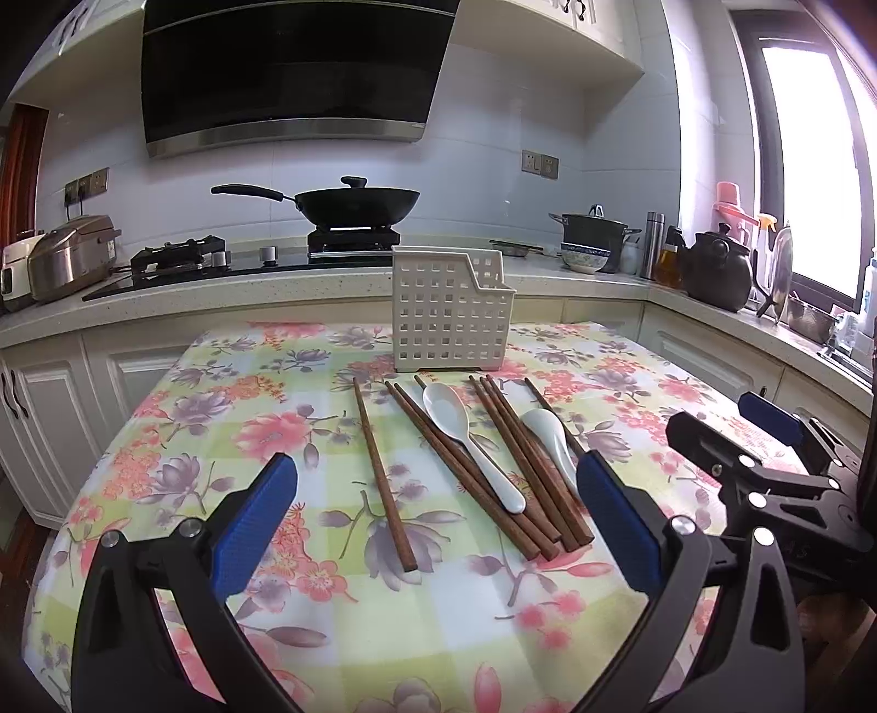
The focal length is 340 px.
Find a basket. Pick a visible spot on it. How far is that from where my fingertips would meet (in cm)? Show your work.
Where the fingertips would meet: pixel (436, 449), depth ≈ 13.1 cm
Basket: pixel (452, 300), depth ≈ 38.9 cm
Forward = object depth − fingertip depth = 38.9 − 13.1 = 25.8 cm
Right of the fingertips ≈ 1.8 cm
Down from the fingertips ≈ -10.5 cm
Straight-line distance = √(forward² + right² + down²) = √(25.8² + 1.8² + (-10.5)²) = 27.9 cm
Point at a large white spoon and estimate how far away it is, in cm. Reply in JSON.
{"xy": [445, 409], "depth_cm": 31.2}
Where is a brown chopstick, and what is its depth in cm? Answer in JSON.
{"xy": [406, 555], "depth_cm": 17.8}
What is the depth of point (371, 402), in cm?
34.9
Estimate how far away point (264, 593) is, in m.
0.142
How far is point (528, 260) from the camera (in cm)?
90.8
